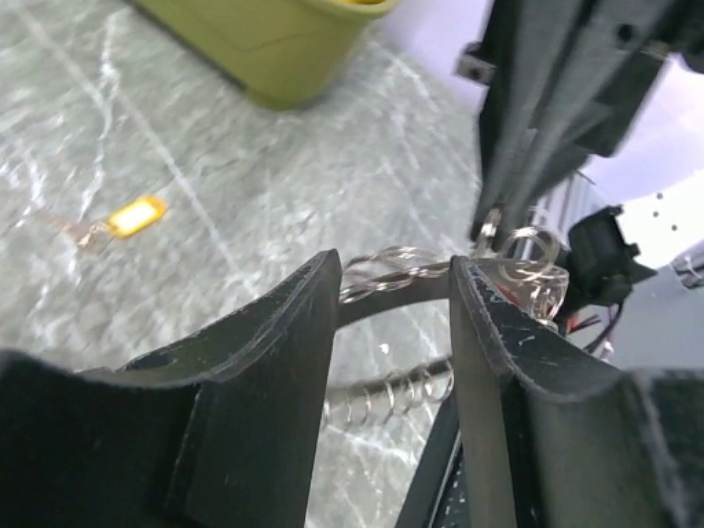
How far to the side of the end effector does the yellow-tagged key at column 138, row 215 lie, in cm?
22.1 centimetres to the left.
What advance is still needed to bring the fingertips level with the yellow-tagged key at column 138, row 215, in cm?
About 18.4 centimetres.
